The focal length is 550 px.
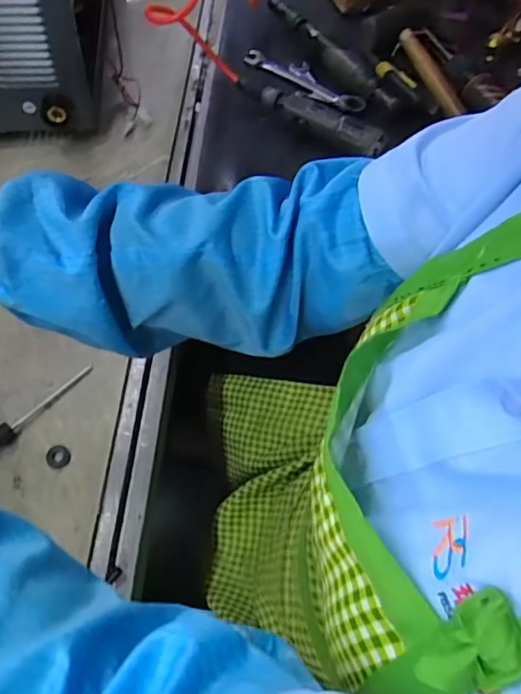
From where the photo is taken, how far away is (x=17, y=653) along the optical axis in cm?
20.1

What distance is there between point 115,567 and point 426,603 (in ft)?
1.05

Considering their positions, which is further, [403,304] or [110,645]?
[403,304]

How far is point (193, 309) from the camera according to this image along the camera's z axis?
0.36 metres

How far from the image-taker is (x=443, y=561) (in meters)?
0.22

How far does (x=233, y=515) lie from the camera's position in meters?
0.69

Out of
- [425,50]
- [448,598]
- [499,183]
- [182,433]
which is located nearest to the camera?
[448,598]

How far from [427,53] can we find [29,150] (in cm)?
55.2

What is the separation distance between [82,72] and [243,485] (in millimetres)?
533

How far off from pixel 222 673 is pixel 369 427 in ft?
0.43

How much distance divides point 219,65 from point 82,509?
1.895 ft

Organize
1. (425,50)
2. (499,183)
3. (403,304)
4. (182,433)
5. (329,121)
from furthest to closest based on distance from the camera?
1. (182,433)
2. (425,50)
3. (329,121)
4. (403,304)
5. (499,183)

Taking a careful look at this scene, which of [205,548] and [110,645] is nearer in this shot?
[110,645]

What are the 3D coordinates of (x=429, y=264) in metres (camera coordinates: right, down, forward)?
(0.090, -0.045, 0.309)

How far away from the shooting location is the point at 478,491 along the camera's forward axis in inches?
8.84

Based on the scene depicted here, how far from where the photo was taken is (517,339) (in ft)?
0.74

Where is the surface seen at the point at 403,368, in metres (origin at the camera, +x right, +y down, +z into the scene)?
(0.066, 0.009, 0.273)

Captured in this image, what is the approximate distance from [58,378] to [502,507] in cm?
44.3

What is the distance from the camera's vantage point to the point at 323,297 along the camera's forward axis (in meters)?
0.36

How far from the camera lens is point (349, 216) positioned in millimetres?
332

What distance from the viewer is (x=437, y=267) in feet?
0.99

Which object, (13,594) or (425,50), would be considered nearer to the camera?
(13,594)

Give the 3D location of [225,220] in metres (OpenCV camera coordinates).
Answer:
(-0.023, -0.080, 0.343)
